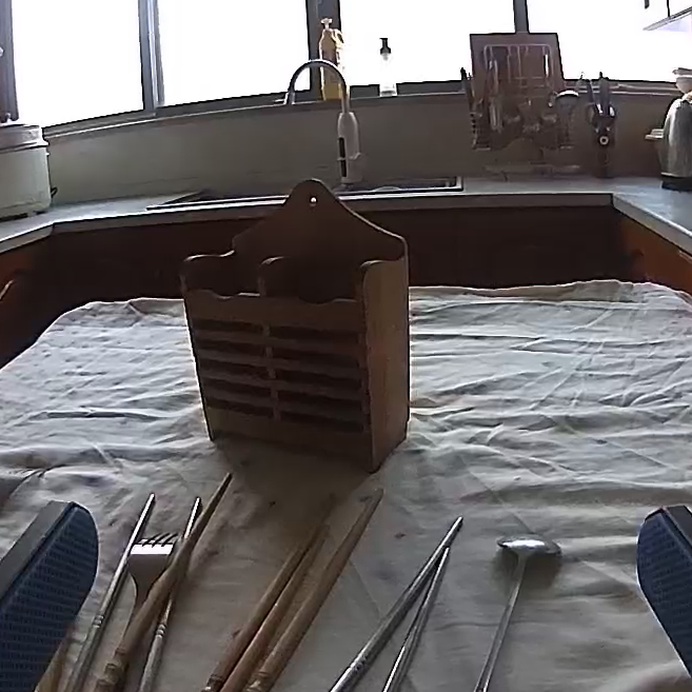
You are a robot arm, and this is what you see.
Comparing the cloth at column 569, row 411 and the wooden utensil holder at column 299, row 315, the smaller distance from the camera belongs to the wooden utensil holder.
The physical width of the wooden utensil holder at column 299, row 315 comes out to 16 centimeters.
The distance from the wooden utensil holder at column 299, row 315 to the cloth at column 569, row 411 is 22 centimeters.
